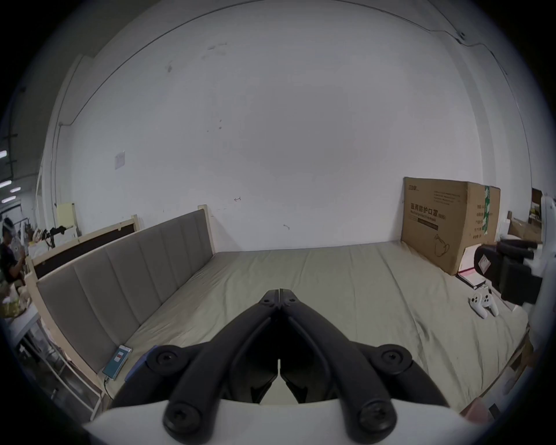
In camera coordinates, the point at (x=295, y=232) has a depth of 117.5 cm.
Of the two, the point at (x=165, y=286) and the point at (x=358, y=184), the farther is the point at (x=358, y=184).
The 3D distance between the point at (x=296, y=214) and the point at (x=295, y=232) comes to 13.1 cm.
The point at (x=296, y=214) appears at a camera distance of 114.5 cm.
